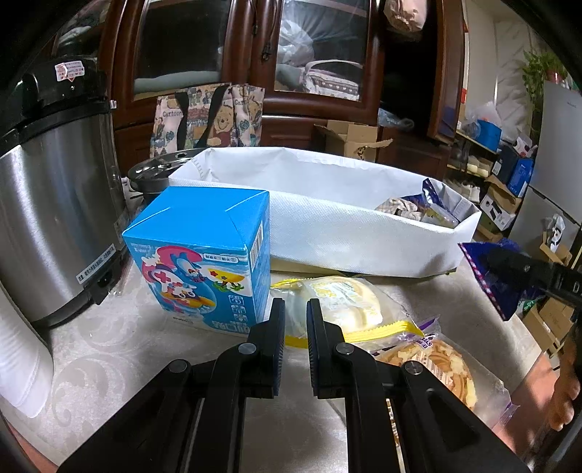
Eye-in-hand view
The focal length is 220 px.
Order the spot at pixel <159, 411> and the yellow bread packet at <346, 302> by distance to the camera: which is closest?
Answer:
The spot at pixel <159, 411>
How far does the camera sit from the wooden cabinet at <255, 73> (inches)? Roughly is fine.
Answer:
About 17in
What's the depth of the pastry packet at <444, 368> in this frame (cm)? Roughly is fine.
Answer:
About 11cm
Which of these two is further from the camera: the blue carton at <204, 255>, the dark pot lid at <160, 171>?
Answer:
The dark pot lid
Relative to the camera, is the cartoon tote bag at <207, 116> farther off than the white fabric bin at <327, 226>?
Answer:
Yep
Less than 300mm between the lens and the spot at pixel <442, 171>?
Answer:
Nope
